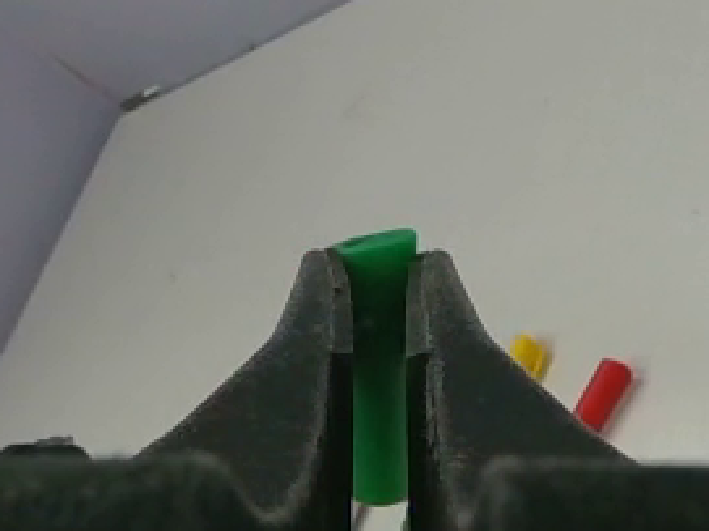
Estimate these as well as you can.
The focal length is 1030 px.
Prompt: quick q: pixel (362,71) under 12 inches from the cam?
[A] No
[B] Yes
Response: [A]

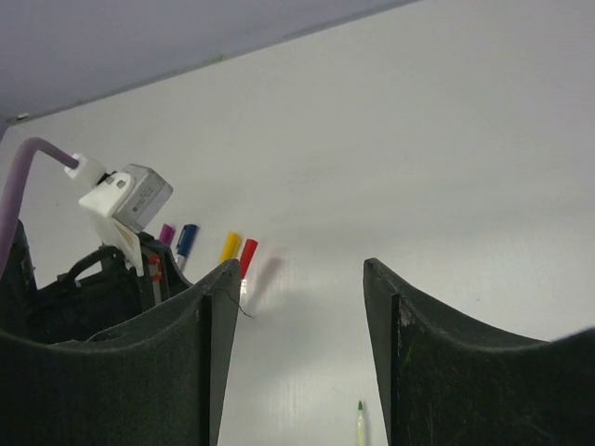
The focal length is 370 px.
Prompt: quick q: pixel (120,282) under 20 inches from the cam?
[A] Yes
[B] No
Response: [A]

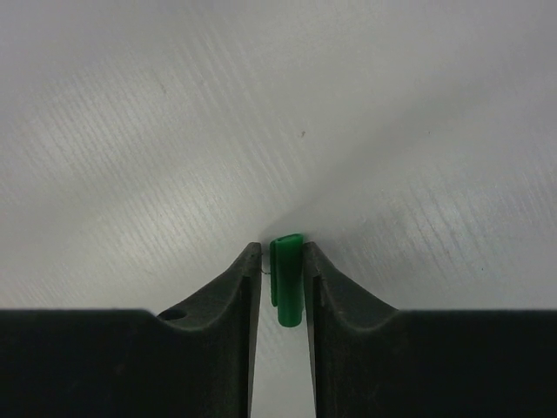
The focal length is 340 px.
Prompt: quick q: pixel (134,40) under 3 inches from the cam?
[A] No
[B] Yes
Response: [A]

